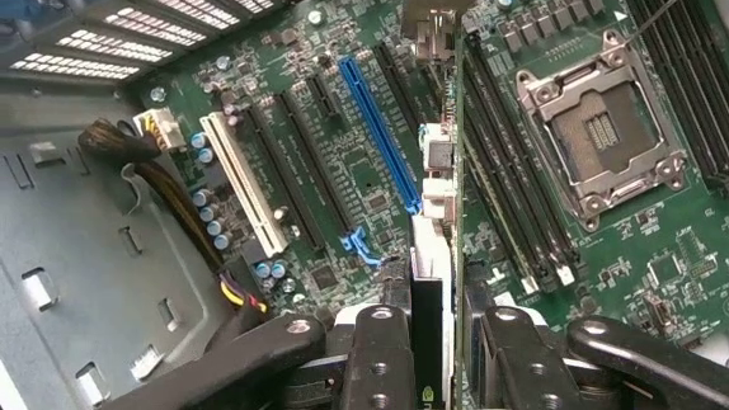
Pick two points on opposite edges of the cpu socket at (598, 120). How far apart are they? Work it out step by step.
Real size: about 8.3 cm
Edge pixels: (574, 67), (633, 196)
Size in the image = sqrt((633 - 574)^2 + (196 - 67)^2) = 142 px
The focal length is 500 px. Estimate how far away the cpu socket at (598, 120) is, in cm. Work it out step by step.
Distance from the camera = focal length * real size / size in the image = 500 * 8.3 / 142 = 29.2 cm
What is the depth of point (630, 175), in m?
0.288
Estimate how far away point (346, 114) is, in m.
0.287
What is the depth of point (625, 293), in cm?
29.6
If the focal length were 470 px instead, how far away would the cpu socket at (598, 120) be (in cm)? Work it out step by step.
Distance from the camera = focal length * real size / size in the image = 470 * 8.3 / 142 = 27.5 cm
